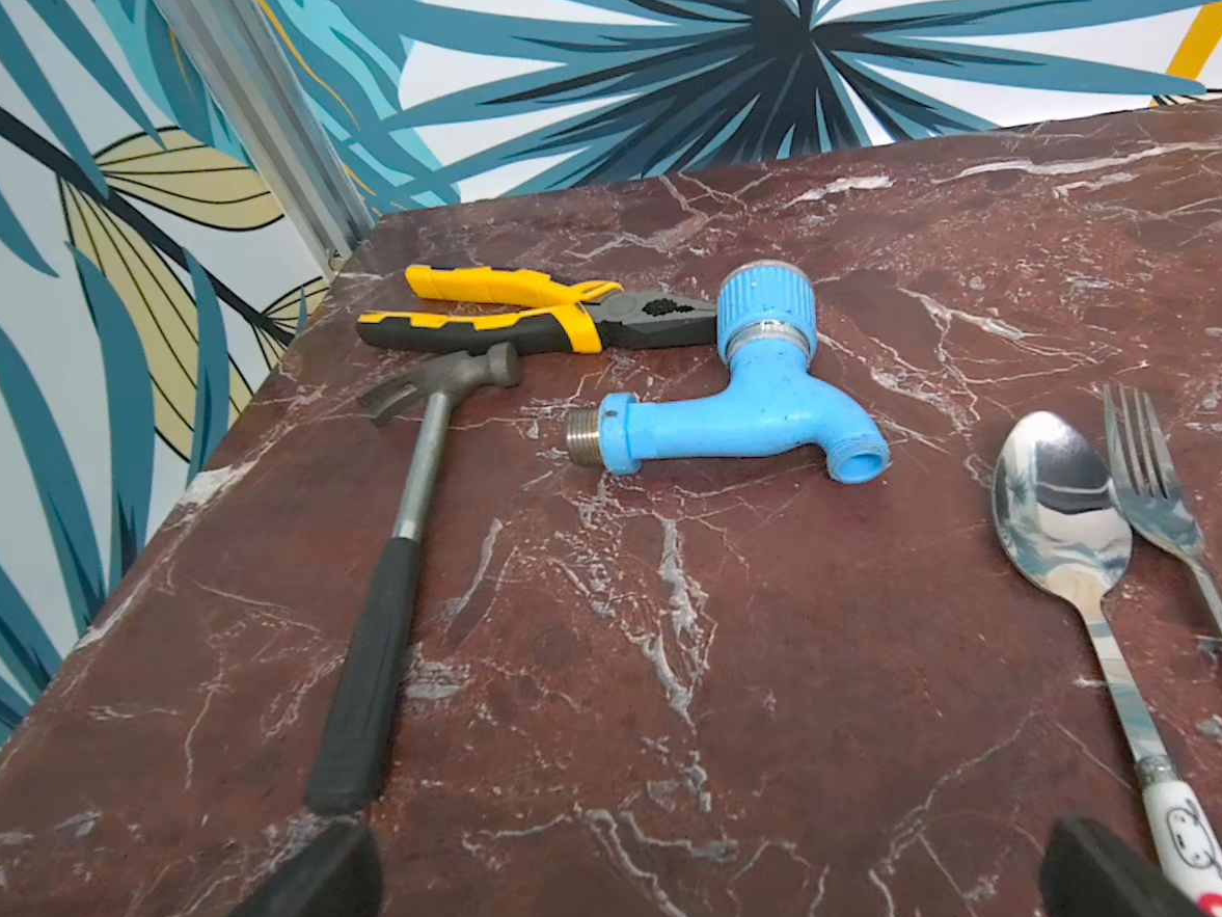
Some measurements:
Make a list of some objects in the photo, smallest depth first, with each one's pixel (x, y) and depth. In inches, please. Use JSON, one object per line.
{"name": "hammer with black handle", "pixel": [346, 776], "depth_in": 7.5}
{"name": "blue plastic faucet", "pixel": [770, 404], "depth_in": 9.2}
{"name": "yellow black pliers", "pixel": [590, 317], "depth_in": 11.7}

